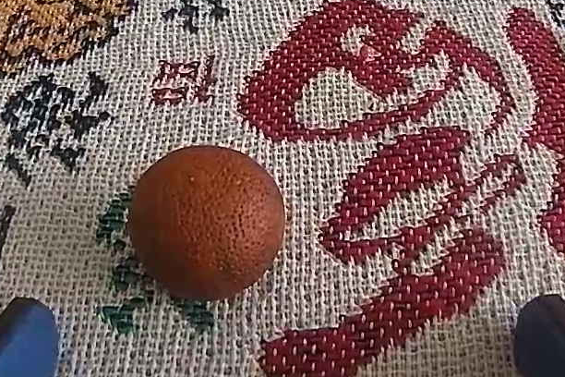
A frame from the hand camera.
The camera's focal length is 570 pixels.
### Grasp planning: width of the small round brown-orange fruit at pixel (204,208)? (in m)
roughly 0.032 m

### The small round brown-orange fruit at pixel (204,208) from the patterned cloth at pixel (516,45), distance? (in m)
roughly 0.109 m

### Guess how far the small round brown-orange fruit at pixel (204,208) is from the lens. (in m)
roughly 0.108 m

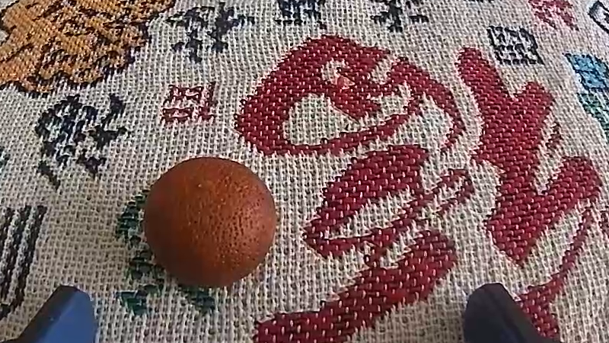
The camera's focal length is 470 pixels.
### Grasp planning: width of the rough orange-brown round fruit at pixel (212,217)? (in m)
roughly 0.031 m

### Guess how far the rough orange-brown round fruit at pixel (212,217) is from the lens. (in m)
roughly 0.106 m

